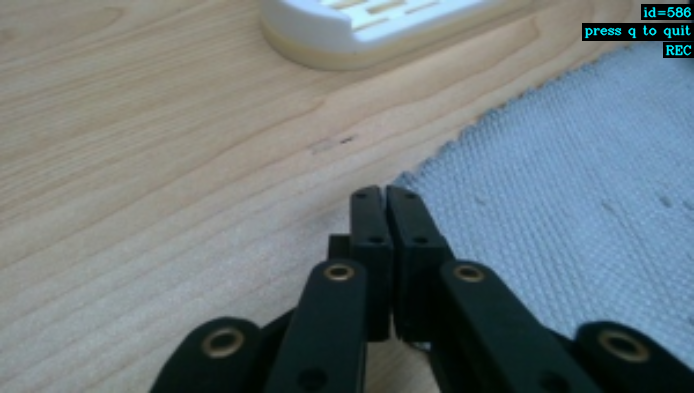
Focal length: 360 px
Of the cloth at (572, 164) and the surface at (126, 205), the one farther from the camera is the cloth at (572, 164).
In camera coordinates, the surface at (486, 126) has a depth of 14.6 cm.
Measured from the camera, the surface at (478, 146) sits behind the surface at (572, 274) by 2.4 cm.
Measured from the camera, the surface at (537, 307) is 9.7 cm away.
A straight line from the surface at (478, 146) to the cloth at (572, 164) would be 3.8 cm long.
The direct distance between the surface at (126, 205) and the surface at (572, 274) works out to 14.5 cm.
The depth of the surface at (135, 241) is 10.6 cm.
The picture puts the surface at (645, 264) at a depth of 12.0 cm.
